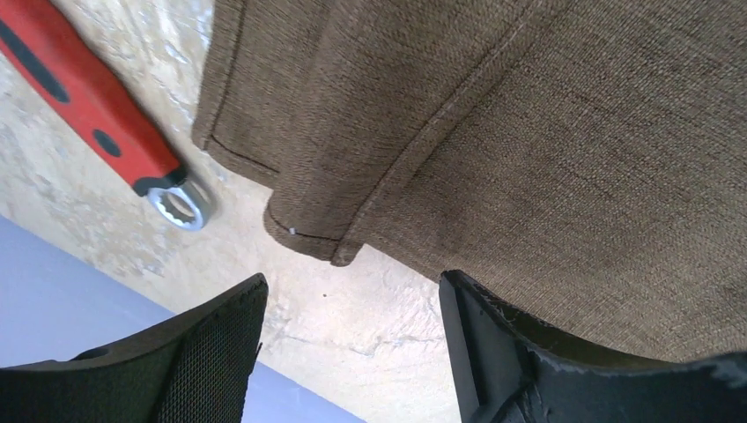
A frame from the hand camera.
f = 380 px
Along the tool's pointing axis, how far past the tip is the red-handled wrench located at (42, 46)?
6.1 cm.
Tell me the sideways offset of the cloth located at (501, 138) relative to the end effector.
Right 4.8 cm.
Going 5 cm along the direction the fingers point: short of the cloth still?
No.
Is the gripper to the left of the red-handled wrench in the image?
No.
